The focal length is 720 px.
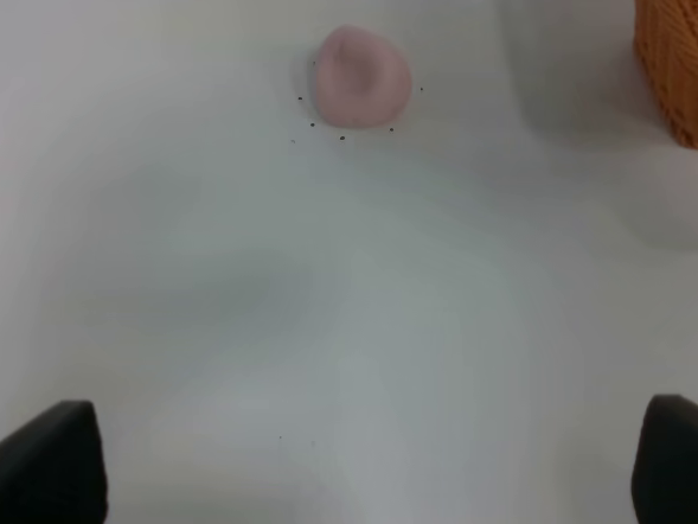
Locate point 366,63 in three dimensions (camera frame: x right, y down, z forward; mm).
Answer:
(12, -132, 483)

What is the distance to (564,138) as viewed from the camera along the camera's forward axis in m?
0.487

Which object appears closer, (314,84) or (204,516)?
(204,516)

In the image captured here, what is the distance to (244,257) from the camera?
0.436m

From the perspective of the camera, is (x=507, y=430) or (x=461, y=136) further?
(x=461, y=136)

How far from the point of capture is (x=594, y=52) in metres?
0.532

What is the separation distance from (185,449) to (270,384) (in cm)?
5.5

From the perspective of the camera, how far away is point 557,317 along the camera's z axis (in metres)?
0.416

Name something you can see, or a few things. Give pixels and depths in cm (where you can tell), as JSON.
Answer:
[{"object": "basket", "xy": [683, 57]}, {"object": "peach", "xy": [363, 76], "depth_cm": 48.3}]

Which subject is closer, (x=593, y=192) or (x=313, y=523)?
(x=313, y=523)

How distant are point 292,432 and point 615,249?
22.4 cm

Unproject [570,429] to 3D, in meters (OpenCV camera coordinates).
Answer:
(0.116, 0.088, 0.380)

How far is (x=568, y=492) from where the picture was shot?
1.185 feet

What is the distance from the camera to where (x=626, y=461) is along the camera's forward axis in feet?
1.218

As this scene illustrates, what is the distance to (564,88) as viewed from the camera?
1.680ft

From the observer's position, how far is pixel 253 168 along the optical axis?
1.549 feet

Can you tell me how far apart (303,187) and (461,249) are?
10.8 centimetres

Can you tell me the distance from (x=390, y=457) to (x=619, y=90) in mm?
310
